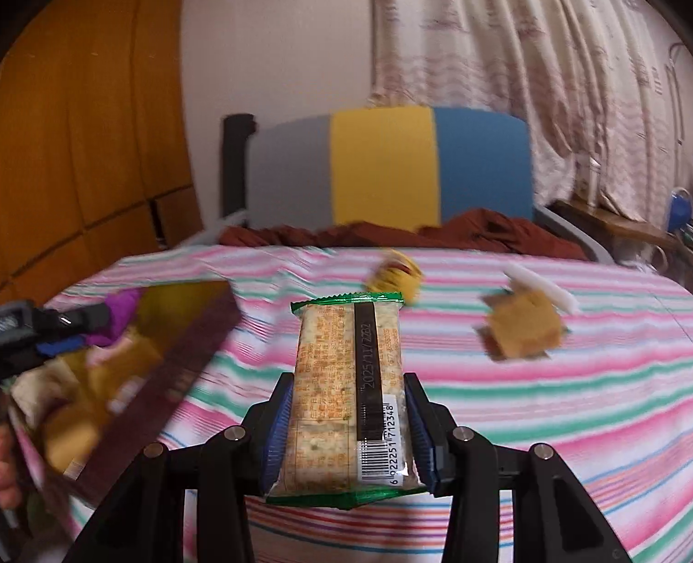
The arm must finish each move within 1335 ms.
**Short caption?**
Gripper holding a wrapped snack pack

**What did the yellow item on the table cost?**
Can't tell from the photo

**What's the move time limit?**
1335 ms

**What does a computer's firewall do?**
It filters network traffic to block unwanted connections.

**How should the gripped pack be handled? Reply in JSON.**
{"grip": "gentle", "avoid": "squeezing hard or dropping", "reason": "contents may crumble"}

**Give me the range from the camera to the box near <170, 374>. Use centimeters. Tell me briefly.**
18.7 cm.

